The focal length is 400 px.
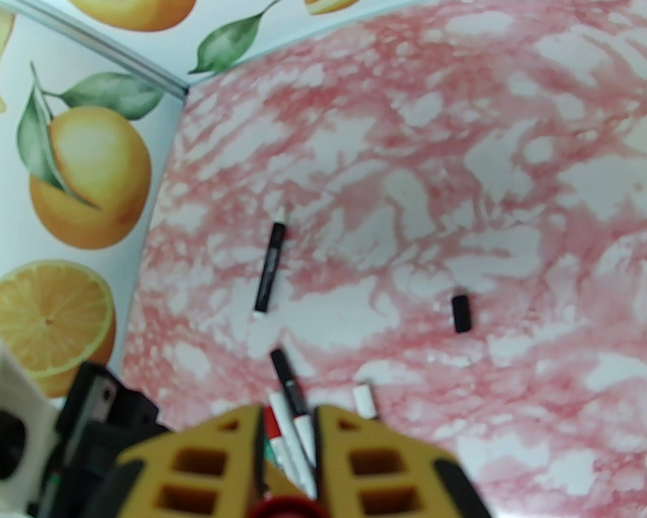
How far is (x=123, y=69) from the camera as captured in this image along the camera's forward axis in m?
0.659

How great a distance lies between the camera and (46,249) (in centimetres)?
57.8

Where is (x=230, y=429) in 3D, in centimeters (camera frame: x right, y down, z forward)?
(-1.9, 3.7, 7.8)

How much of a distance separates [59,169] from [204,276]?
14.43 inches

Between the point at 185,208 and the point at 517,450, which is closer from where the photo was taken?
the point at 517,450

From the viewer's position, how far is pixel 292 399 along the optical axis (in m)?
0.381

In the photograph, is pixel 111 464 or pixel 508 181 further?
pixel 508 181

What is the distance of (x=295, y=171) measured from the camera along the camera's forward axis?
1.553 feet

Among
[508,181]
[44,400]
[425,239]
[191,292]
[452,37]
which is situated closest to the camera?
[44,400]

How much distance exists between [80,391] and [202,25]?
0.634m

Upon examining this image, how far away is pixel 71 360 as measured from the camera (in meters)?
0.619

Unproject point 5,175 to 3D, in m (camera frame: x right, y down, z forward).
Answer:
(-0.549, -0.135, 0.498)

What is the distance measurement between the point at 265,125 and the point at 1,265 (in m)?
0.519

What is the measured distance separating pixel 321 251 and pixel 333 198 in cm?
5.9

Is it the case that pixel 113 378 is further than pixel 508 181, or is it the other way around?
pixel 508 181

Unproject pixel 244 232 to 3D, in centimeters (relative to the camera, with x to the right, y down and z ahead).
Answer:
(-10.0, -3.4, 50.2)

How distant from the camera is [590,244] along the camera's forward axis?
0.261 meters

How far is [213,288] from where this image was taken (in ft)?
1.684

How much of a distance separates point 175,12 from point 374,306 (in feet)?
1.830

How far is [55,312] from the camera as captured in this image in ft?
1.955

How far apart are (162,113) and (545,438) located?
0.848 meters

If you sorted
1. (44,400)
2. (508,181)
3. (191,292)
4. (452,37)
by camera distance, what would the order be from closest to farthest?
(44,400) < (508,181) < (452,37) < (191,292)

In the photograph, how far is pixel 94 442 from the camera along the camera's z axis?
10.7 cm
